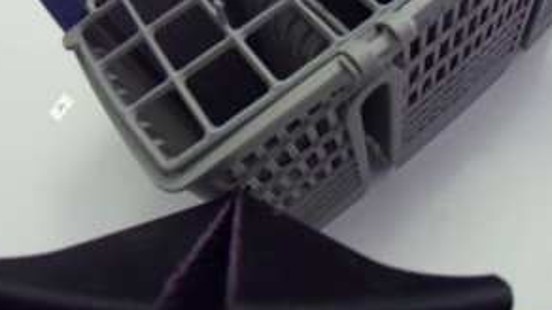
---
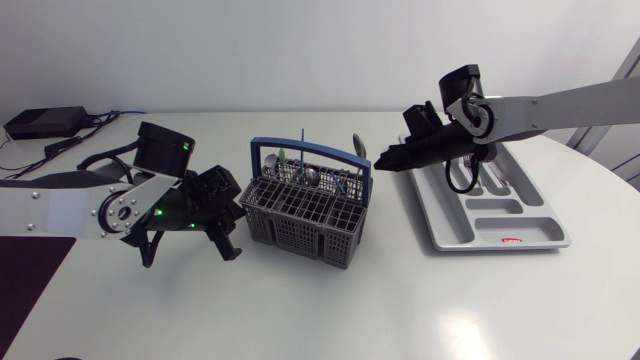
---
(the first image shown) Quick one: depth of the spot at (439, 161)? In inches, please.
7.8 in
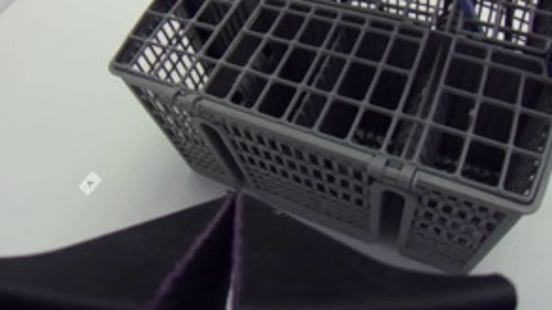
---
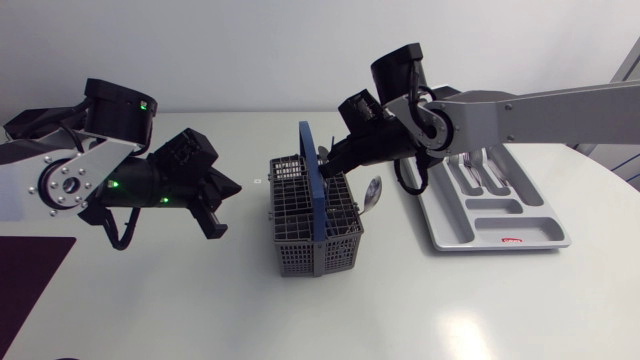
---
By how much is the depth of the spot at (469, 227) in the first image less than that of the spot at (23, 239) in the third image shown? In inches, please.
5.2 in
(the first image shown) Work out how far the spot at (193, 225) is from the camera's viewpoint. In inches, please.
3.4 in
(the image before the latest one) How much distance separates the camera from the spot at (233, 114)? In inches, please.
7.5 in
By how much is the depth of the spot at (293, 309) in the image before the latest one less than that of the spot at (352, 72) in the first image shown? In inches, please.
2.6 in
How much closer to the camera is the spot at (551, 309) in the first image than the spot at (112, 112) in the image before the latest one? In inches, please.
8.1 in
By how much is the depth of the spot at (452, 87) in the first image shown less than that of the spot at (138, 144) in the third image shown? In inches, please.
6.6 in
